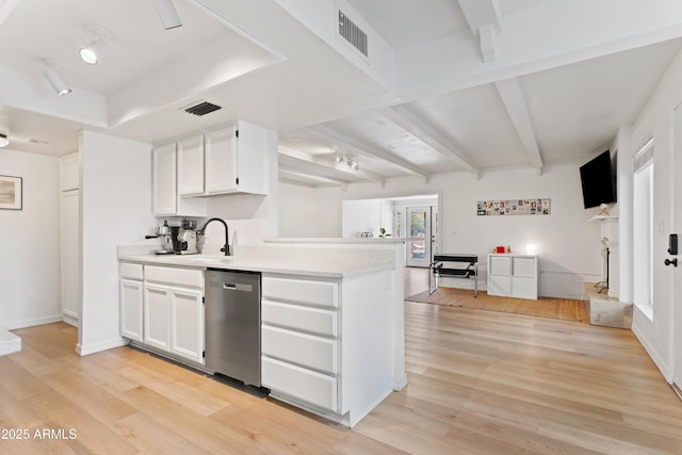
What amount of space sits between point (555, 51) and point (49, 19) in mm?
2945

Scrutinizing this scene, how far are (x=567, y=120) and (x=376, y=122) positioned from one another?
2159mm

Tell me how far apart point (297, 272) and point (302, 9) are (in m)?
1.36

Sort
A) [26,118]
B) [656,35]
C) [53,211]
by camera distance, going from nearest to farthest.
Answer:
[656,35], [26,118], [53,211]

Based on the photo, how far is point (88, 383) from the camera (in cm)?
252

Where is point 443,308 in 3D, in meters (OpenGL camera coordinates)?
(1.53, -1.20, -5.09)

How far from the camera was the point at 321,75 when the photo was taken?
7.12 ft

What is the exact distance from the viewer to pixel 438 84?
7.58 feet

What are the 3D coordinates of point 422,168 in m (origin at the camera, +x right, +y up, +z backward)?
(1.62, 1.16, -6.80)

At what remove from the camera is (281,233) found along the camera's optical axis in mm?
8438

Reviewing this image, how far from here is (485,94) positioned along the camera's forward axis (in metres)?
3.21

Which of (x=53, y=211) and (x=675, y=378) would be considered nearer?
(x=675, y=378)

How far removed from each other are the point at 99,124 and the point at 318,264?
248cm

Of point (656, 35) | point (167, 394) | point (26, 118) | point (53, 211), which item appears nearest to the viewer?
point (656, 35)

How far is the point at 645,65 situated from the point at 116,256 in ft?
16.0

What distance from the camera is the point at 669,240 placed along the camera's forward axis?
92.7 inches

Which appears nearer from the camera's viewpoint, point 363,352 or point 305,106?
point 363,352

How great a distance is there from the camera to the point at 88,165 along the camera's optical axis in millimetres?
3262

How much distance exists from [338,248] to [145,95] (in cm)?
198

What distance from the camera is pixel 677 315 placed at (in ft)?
7.59

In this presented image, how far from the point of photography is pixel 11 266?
3955mm

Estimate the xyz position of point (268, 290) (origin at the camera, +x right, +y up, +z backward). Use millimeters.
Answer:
(-467, -402, -2191)

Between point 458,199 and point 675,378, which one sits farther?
point 458,199
